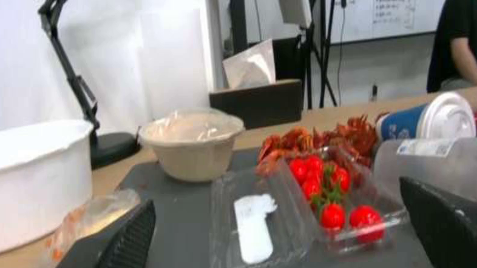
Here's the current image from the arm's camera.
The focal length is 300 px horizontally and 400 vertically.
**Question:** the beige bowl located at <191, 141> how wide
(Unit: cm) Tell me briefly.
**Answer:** The beige bowl located at <191, 141> measures 12.7 centimetres across.

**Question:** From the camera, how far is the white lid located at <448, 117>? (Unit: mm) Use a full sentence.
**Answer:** From where the picture was taken, the white lid located at <448, 117> is about 380 millimetres away.

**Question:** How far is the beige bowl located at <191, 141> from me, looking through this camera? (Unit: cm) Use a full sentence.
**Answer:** In this image, the depth of the beige bowl located at <191, 141> is roughly 44.3 centimetres.

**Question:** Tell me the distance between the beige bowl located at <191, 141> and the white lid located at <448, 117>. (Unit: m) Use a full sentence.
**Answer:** Measured in 3D, the distance from the beige bowl located at <191, 141> to the white lid located at <448, 117> is 0.352 metres.

